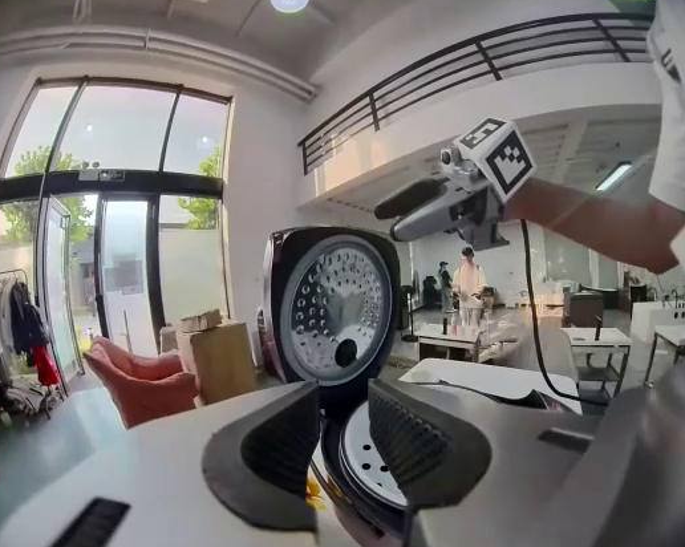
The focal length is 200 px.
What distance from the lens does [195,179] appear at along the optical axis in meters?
2.413

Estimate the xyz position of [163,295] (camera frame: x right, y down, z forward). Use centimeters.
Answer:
(-233.3, 26.1, 210.0)

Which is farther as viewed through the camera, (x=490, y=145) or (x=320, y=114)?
(x=320, y=114)

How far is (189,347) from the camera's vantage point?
1285 millimetres

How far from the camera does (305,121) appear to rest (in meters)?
3.577

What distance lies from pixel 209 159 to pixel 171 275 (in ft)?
6.116

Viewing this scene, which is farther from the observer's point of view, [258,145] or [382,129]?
[258,145]

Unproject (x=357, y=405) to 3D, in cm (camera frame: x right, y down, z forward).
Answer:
(2.5, 21.6, 28.9)

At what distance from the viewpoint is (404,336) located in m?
4.206

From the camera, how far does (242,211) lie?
8.984 feet

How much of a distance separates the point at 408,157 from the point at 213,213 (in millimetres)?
2764

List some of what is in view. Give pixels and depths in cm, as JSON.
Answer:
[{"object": "lid", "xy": [339, 308], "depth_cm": 30.1}]

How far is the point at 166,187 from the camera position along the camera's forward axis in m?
2.128

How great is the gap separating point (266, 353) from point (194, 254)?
5.620ft

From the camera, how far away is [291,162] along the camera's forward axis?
3.361m

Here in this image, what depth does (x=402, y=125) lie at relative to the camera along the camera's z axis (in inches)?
77.57

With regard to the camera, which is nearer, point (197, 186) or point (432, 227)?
point (432, 227)

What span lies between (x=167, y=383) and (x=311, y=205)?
3.183 m
